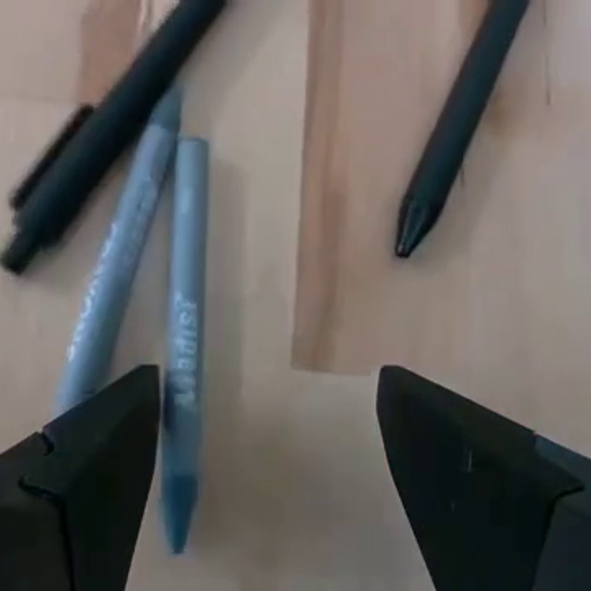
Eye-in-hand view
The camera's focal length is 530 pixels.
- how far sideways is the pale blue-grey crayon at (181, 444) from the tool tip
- 2.0 centimetres left
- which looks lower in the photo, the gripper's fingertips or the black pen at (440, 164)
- the gripper's fingertips
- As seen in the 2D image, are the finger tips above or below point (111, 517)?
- above
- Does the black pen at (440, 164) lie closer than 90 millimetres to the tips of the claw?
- yes
